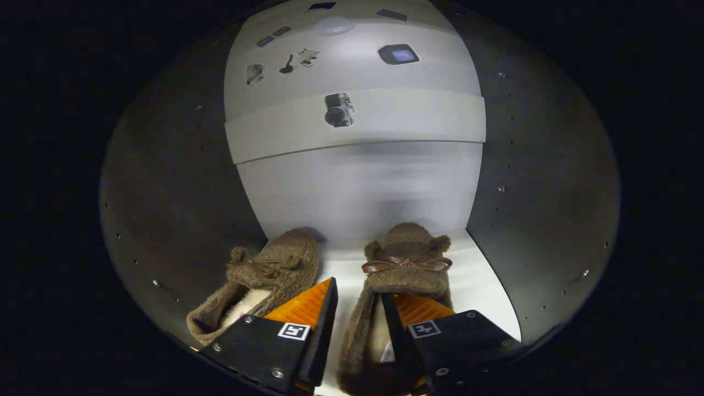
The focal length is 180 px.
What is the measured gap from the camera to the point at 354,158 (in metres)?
0.204

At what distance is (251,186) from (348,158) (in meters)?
0.152

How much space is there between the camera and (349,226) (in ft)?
0.851

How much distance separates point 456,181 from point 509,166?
0.082 metres

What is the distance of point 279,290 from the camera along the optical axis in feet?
0.430

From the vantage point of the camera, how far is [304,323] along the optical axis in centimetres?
7.5

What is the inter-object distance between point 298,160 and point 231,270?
0.164 meters

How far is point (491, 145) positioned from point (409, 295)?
0.201 metres

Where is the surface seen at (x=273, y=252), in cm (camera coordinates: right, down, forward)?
(-9.3, 6.1, 18.0)

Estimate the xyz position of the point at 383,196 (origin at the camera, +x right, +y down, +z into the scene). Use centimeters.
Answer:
(3.3, -1.3, 22.9)

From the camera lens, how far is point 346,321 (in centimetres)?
15.0

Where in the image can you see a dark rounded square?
(398,54)

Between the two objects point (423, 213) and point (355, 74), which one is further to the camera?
point (423, 213)

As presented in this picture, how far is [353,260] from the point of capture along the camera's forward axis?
0.234 metres

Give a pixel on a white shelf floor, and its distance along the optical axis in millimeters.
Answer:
[484,275], 169 millimeters

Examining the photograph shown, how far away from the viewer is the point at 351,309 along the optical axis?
6.45 inches

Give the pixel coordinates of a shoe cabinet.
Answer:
(539, 220)

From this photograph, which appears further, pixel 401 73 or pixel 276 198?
pixel 276 198

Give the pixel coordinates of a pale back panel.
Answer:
(363, 187)

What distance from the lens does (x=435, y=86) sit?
147 millimetres

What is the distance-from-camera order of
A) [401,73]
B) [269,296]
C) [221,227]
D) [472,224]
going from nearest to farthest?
[269,296], [401,73], [221,227], [472,224]
